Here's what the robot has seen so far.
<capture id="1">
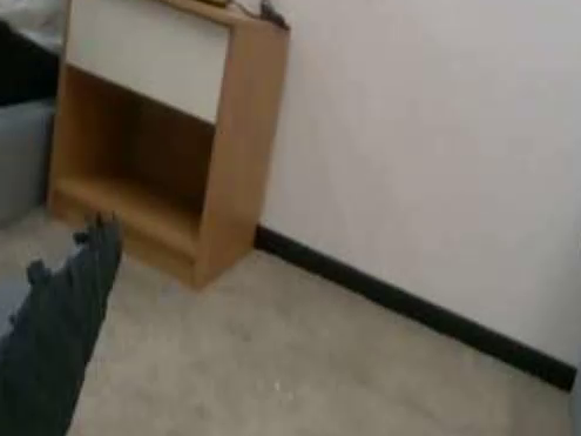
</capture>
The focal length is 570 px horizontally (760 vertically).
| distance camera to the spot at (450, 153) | 134.1 cm. |
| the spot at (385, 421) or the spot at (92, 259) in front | The spot at (92, 259). |
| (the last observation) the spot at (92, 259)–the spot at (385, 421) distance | 97.1 cm. |
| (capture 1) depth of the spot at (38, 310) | 9.3 cm. |
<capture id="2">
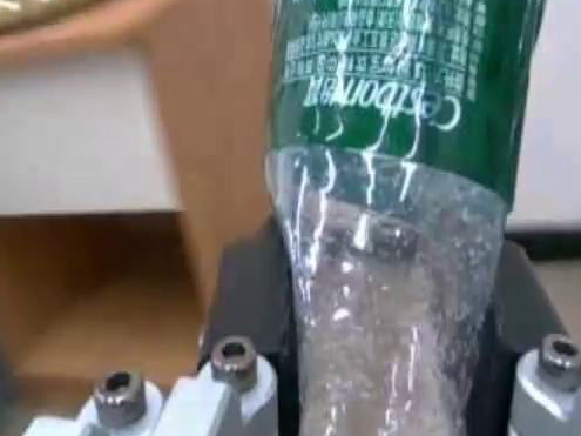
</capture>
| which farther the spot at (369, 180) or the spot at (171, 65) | The spot at (171, 65). |
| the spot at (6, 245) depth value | 87.6 cm. |
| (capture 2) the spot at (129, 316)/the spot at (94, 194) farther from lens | The spot at (129, 316). |
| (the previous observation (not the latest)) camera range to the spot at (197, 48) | 115.1 cm. |
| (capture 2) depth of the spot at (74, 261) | 100.7 cm. |
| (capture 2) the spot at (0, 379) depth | 92.0 cm. |
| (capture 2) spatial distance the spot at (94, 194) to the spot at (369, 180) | 62.8 cm. |
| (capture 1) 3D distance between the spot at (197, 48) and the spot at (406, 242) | 60.7 cm. |
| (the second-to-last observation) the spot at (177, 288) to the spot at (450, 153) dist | 66.7 cm. |
